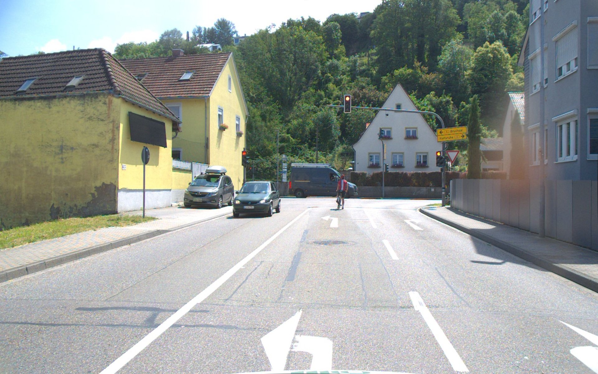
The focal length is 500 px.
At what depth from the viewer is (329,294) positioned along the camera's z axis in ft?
22.7

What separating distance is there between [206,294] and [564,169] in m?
14.0

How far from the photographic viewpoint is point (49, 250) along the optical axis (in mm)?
9983

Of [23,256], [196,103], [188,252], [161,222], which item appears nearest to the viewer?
[23,256]

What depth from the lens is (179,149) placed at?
102 feet

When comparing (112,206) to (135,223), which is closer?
(135,223)

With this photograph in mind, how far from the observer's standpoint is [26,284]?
742 cm

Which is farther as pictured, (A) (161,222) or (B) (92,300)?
(A) (161,222)

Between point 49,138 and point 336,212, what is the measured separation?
41.6 ft

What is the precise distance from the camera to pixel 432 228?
16.6 meters

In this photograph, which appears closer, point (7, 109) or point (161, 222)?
point (161, 222)

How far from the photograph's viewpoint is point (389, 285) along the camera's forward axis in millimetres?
7576

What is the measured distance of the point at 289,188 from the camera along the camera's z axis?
144ft

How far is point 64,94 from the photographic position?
21229mm

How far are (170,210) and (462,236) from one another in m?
13.5

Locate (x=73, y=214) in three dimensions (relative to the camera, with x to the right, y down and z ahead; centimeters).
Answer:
(-943, 120, 2061)

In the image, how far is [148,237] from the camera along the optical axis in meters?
13.1

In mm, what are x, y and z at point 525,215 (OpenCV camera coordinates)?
(6603, 887, 14976)

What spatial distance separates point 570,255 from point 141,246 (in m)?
9.28

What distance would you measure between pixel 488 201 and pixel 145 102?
49.5 feet

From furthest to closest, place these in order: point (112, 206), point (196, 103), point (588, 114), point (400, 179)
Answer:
point (400, 179) → point (196, 103) → point (112, 206) → point (588, 114)

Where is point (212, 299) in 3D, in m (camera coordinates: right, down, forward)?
(-1.22, 1.49, 6.76)

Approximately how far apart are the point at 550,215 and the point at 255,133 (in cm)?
4777
